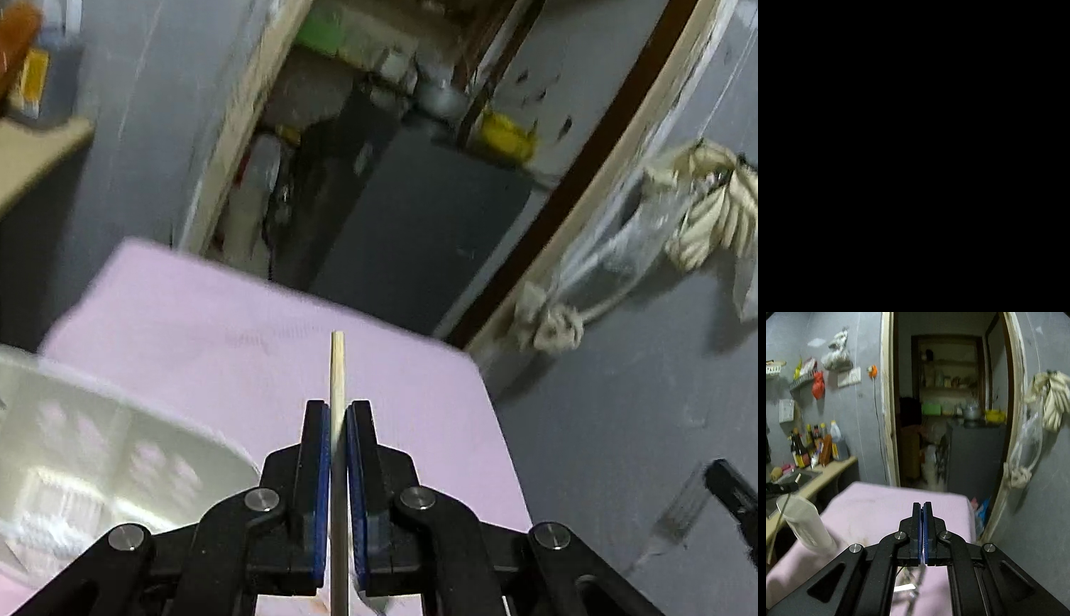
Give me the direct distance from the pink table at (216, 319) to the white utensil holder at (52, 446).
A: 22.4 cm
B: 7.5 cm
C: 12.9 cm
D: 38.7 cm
A
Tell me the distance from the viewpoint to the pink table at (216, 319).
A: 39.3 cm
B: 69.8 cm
A
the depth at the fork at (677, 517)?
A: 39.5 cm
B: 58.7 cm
B
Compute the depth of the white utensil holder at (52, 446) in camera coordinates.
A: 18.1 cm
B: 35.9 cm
A
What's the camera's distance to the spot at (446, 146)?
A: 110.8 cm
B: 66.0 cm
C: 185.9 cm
A
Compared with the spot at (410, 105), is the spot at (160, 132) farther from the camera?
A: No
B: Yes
A
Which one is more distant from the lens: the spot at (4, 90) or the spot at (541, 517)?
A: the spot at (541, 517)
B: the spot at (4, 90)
A
